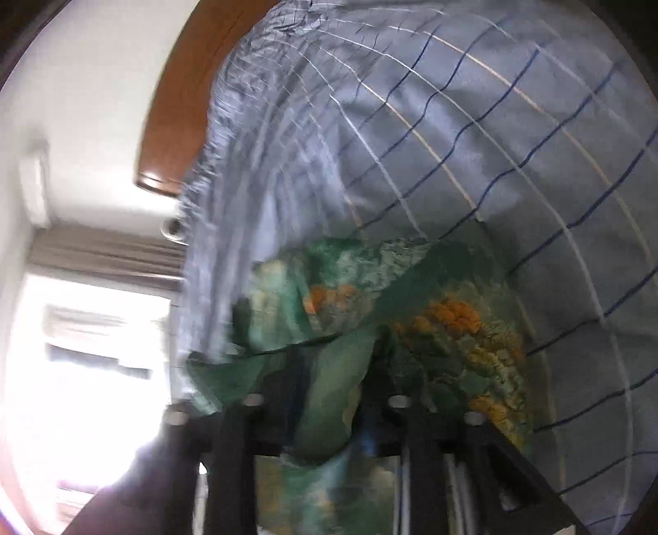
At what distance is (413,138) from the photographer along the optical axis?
164 millimetres

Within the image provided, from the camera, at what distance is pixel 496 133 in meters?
0.109

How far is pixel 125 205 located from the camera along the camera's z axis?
1770 millimetres

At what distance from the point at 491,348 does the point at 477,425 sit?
4.4cm

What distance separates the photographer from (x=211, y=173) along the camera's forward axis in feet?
3.915

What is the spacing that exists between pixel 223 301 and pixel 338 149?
41.2cm

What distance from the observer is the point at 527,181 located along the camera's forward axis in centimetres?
9.9

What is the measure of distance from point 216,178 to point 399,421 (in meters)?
1.204

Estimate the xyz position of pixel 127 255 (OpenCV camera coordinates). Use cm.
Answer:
(-202.3, -29.9, 199.6)

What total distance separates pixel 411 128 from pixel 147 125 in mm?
1887

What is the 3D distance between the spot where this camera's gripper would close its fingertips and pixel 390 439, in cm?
7.3

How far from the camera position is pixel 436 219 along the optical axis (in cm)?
15.5

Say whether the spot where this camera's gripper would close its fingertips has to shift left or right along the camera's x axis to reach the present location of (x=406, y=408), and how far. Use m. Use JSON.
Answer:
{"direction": "right", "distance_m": 0.022}

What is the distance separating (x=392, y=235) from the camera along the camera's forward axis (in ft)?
0.621

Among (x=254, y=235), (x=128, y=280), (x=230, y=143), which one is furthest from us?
(x=128, y=280)

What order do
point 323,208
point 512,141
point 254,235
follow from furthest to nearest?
point 254,235 → point 323,208 → point 512,141

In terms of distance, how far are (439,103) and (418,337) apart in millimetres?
169

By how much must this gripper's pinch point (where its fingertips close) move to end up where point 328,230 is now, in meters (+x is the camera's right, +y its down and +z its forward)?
(0.002, -0.092, 0.127)

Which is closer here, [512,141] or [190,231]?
[512,141]

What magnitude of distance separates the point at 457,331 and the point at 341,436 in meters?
0.064

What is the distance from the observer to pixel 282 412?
2.75 inches

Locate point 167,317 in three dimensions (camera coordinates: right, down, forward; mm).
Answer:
(-1626, 334, 2246)

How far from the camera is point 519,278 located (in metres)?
0.105

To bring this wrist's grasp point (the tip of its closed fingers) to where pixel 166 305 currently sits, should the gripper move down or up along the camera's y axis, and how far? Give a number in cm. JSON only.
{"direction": "down", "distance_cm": 18.4}

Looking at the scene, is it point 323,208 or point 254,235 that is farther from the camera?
point 254,235

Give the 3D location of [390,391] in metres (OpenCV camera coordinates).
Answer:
(0.021, 0.034, 0.075)

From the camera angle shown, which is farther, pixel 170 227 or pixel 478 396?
pixel 170 227
